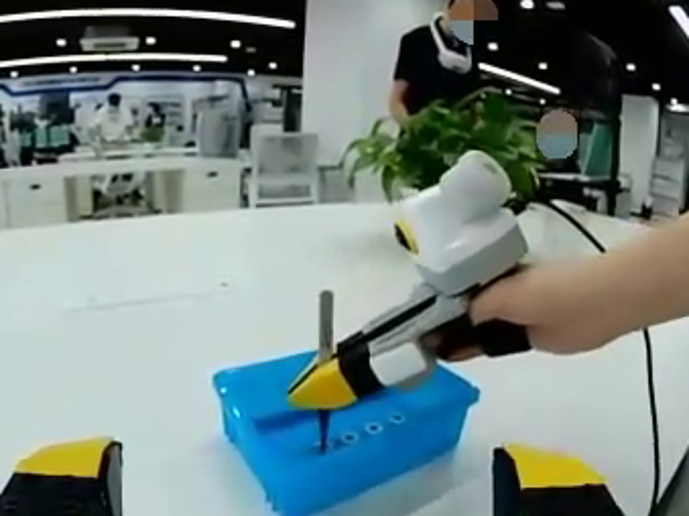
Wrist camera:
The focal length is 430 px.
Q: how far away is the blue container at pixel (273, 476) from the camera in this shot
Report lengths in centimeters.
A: approx. 22.0 centimeters
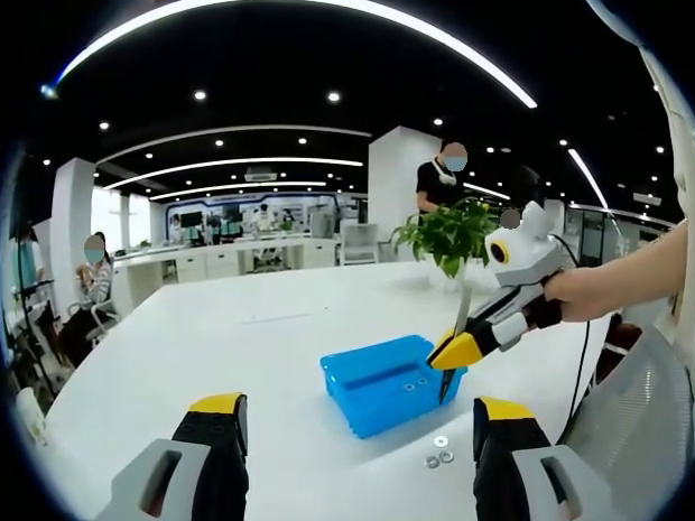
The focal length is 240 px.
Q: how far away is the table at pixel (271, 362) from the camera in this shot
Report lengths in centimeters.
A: approx. 37.3 centimeters
